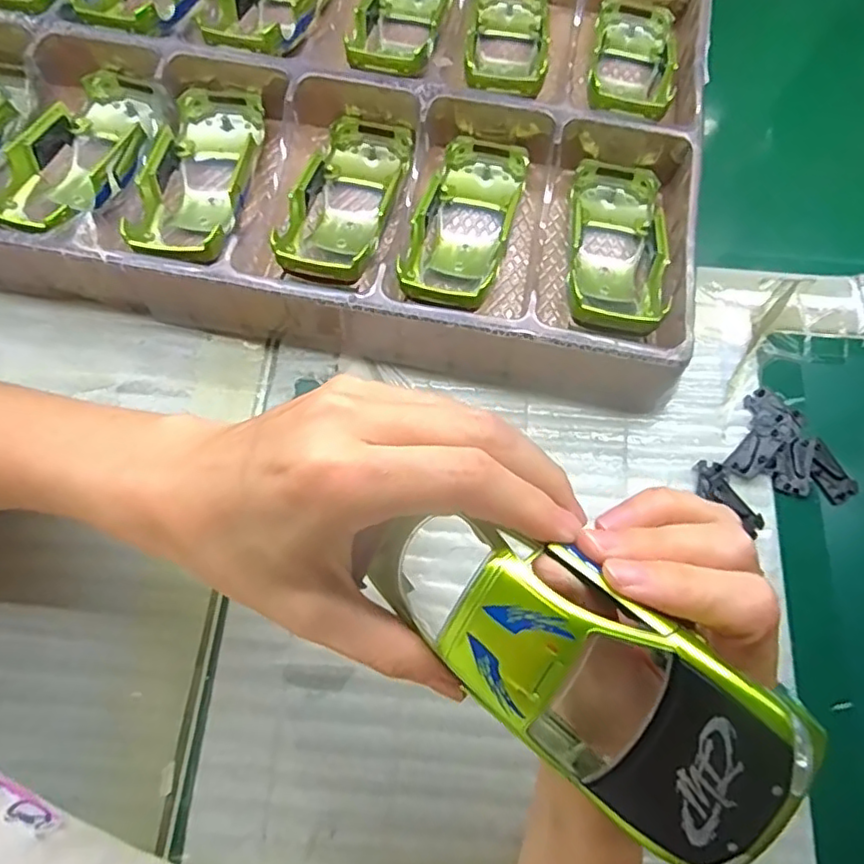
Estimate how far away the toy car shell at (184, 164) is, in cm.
37.5
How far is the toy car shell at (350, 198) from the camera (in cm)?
37.3
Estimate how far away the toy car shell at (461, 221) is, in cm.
36.7
